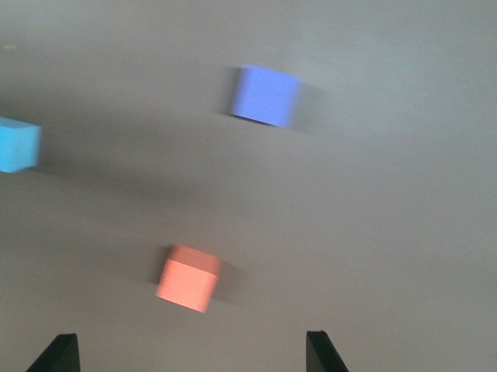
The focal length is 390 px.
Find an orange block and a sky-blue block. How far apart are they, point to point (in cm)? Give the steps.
Orange block: pixel (190, 272), depth ≈ 52.2 cm
Sky-blue block: pixel (3, 144), depth ≈ 50.0 cm
Offset across the image ≈ 29.6 cm
Depth offset = 52.2 - 50.0 = 2.2 cm
Total distance = √(offset across the image² + depth offset²) = √(29.6² + 2.2²) = 29.7 cm
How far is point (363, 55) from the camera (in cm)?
48.4
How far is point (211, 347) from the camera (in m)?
0.62
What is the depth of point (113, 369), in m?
0.65
